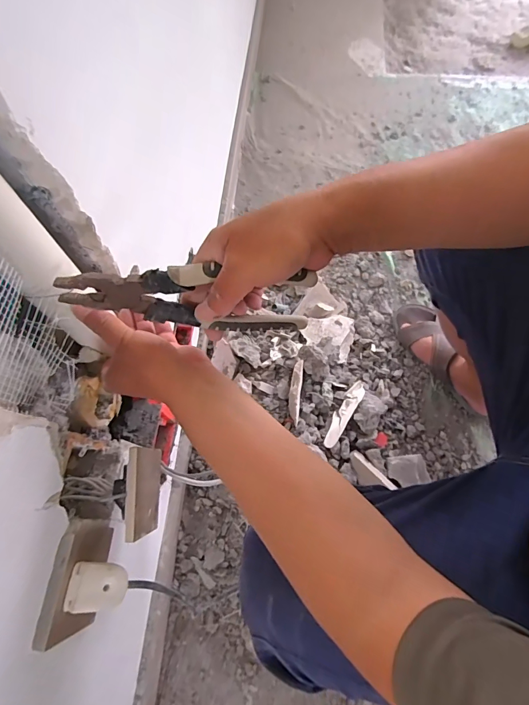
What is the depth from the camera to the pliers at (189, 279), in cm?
30.2
